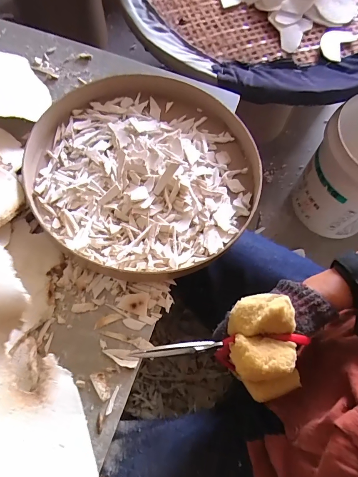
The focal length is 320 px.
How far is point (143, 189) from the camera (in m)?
0.42
